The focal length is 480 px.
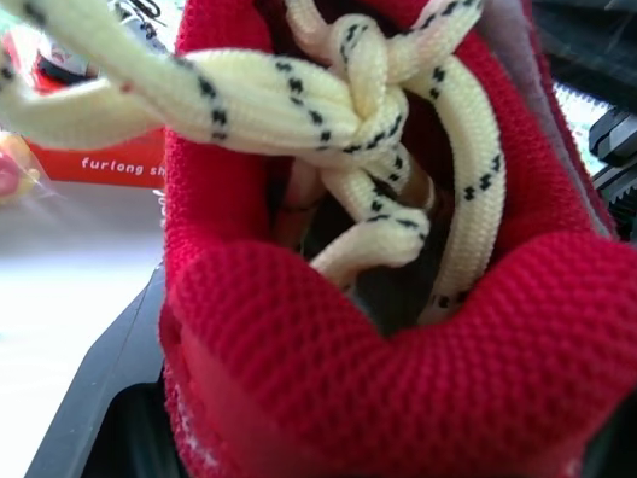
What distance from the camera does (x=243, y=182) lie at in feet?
0.201

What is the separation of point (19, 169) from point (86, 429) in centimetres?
26.4

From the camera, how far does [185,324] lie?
5.6 centimetres

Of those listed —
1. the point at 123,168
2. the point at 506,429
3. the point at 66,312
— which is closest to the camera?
the point at 506,429

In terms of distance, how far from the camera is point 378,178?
6.3cm

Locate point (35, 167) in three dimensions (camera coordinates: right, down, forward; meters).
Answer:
(-0.178, -0.045, 0.288)

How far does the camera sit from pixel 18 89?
63mm

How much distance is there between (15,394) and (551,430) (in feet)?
0.738

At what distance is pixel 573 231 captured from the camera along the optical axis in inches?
2.36

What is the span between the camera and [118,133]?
0.062 m

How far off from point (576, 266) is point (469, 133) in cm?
2.0

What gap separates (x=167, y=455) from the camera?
0.064m

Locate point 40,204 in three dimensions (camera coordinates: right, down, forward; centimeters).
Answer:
(-18.4, -2.3, 30.5)

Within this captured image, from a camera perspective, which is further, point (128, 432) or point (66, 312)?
point (66, 312)

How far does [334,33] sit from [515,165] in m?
0.029

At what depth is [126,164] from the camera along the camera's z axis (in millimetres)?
325

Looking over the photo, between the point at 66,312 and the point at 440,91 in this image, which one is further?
the point at 66,312

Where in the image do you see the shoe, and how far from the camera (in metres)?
(397, 338), 0.058 metres
